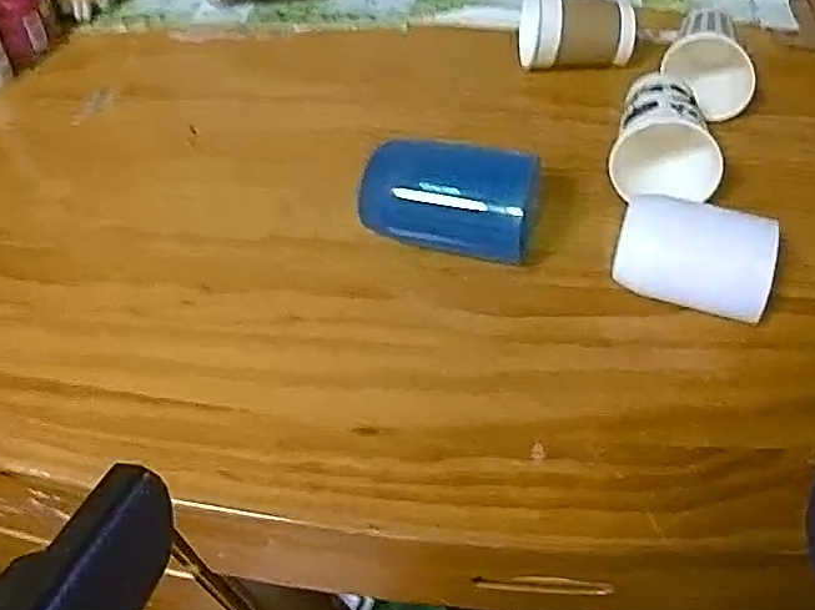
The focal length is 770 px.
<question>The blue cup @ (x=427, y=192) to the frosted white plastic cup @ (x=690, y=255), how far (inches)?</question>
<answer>Around 6.0 inches.</answer>
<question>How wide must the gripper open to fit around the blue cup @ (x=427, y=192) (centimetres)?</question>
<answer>Maybe 6.4 centimetres.</answer>
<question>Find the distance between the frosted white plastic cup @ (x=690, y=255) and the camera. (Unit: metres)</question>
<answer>0.414 metres.</answer>
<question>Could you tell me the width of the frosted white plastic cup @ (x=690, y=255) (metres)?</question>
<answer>About 0.060 metres, judging by the image.</answer>
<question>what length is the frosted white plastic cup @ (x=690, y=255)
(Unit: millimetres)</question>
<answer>Estimated 90 millimetres.</answer>
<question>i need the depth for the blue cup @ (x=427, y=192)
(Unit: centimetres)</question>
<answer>The blue cup @ (x=427, y=192) sits about 43.9 centimetres away.</answer>
